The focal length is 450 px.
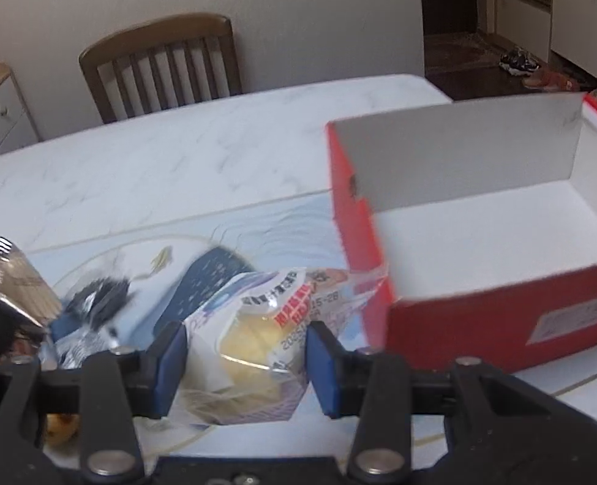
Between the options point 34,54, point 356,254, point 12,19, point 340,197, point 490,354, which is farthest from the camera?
point 34,54

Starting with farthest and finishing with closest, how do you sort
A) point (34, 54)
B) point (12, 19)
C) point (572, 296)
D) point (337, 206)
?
point (34, 54), point (12, 19), point (337, 206), point (572, 296)

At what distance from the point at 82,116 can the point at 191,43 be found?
0.42m

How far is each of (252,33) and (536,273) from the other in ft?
3.69

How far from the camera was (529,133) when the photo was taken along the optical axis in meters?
0.41

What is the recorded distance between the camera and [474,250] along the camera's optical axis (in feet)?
1.29

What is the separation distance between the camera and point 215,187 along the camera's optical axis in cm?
52.2

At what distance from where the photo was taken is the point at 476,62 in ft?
8.34

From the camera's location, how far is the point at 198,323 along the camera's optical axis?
0.456 ft

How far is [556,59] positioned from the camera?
2222 millimetres

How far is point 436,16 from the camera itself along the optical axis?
9.119 ft

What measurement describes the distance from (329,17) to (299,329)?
129.5 centimetres

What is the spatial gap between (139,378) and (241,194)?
0.42m

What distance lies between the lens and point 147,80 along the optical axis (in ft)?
4.11

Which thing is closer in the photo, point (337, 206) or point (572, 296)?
point (572, 296)

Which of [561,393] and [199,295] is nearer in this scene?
[561,393]

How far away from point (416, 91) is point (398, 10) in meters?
0.78

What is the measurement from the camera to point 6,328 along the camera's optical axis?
0.18 meters

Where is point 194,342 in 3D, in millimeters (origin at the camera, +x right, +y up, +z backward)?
(-31, -31, -135)

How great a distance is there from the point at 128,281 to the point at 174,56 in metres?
1.04

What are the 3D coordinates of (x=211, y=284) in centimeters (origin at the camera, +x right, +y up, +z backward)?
(-7.8, -3.8, -40.6)

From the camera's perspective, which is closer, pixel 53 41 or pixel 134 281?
pixel 134 281

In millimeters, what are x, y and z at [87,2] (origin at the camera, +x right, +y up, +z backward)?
(-585, 684, -1062)
